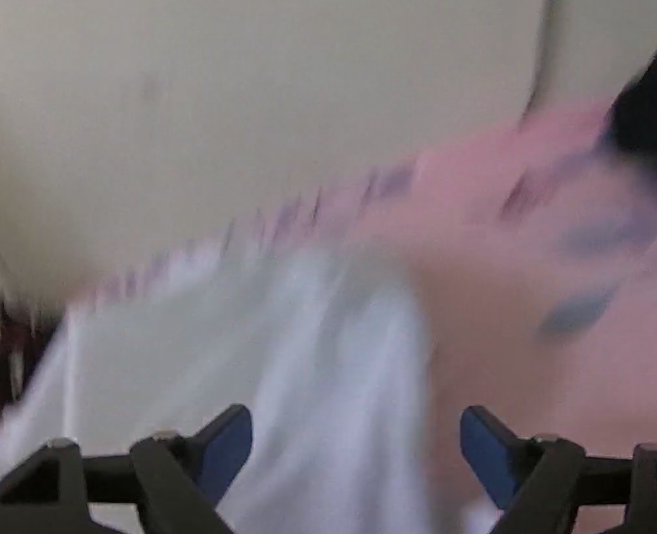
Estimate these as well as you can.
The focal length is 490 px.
Question: Which one is deeper in the image, the spot at <596, 368> or the spot at <222, 162>? Format: JSON
Answer: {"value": "spot at <222, 162>"}

Question: Distance of the spot at <352, 169> from the lens? (in m) Format: JSON
Answer: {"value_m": 0.560}

Question: Which sits in front relative to the camera, the spot at <529, 373> or the spot at <483, 173>? Format: JSON
Answer: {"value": "spot at <529, 373>"}

Question: Can you tell how far the spot at <18, 337> is from the camera? (in m) Format: JSON
Answer: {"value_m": 0.600}

Question: Say the depth of the spot at <31, 104>. (in m) Format: JSON
Answer: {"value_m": 0.599}

